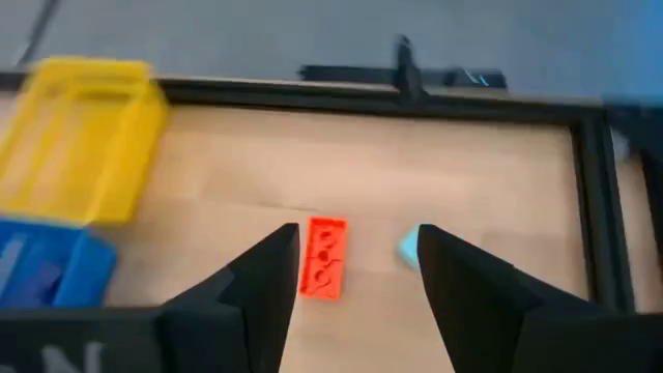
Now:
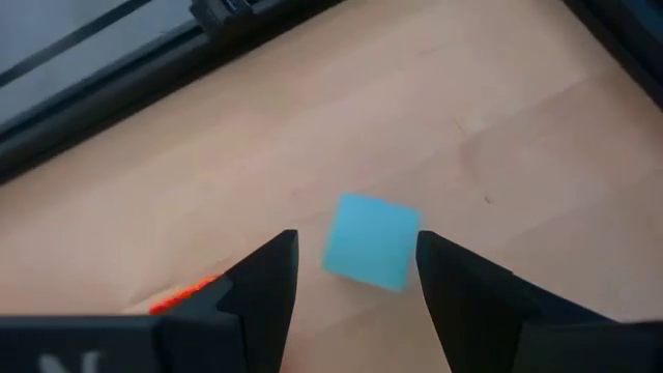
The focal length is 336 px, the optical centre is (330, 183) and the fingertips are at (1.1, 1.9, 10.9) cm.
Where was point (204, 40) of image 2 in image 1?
[396, 105]
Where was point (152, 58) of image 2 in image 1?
[365, 98]
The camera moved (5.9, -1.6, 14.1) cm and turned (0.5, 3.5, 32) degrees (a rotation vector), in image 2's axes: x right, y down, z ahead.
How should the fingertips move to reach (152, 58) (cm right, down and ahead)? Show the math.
Same point in image 1: (365, 98)
Lens distortion: small
Without the rotation = (365, 98) rotated by (-0.5, -3.5, -32) degrees = (296, 101)
Parallax in x = 296 - 152 = 144 px
Pixels from centre = 296 - 330 = -34 px
Depth = (focal length * move right - pixels from centre * move ahead) / parallax = (336 * 5.9 - (-34) * 14.1) / 144 = (1982.4 - (-479.4)) / 144 = 2461.8 / 144 = 17.1 cm
Right of the camera = (x - centre x) * depth / focal length = (152 - 330) * 17.1 / 336 = -9.1 cm
Down from the camera = (y - centre y) * depth / focal length = (58 - 183) * 17.1 / 336 = -6.4 cm
Offset = (right, down, depth) - fingertips = (-9.1, -6.4, 17.1) - (1.1, 1.9, 10.9) = (-10.2, -8.3, 6.2) cm
Is that point where the fingertips would close? no
